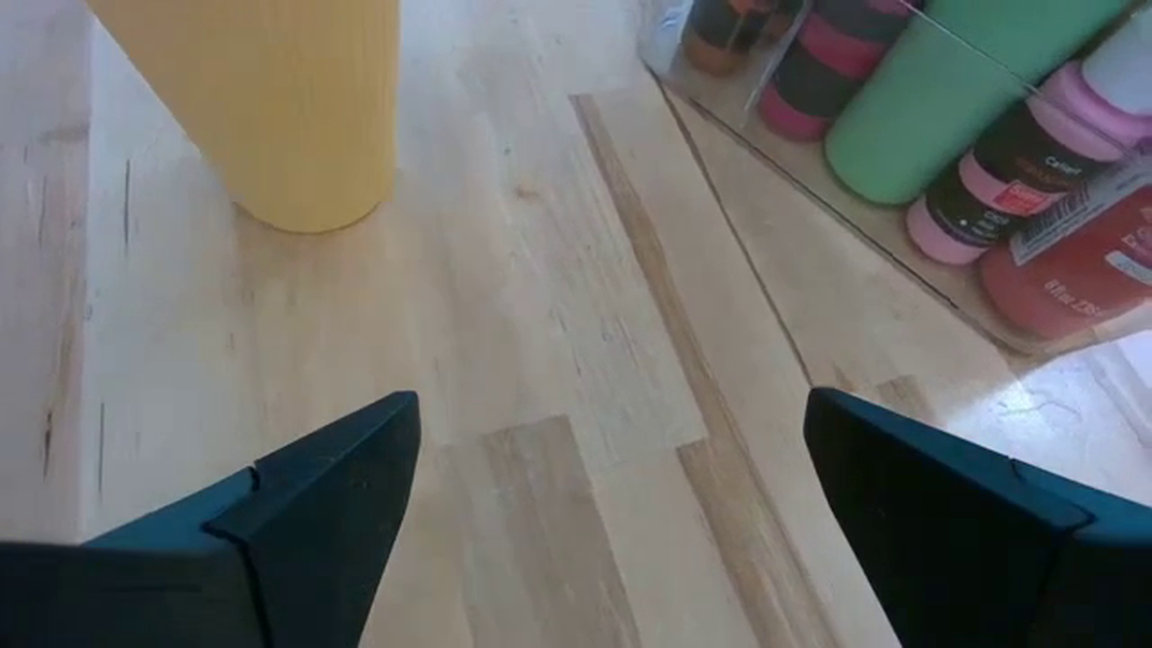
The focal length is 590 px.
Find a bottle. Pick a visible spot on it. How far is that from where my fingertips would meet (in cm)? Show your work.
Where the fingertips would meet: pixel (630, 422), depth ~ 10.9 cm
Bottle: pixel (1066, 132), depth ~ 18.4 cm
Forward = object depth - fingertip depth = 18.4 - 10.9 = 7.5 cm
Right of the fingertips ~ 14.6 cm
Down from the fingertips ~ -7.9 cm
Distance = sqrt(forward**2 + right**2 + down**2) = sqrt(7.5**2 + 14.6**2 + (-7.9)**2) = 18.2 cm
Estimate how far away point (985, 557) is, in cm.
6.9
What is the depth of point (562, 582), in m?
0.17
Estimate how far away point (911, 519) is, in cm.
8.1
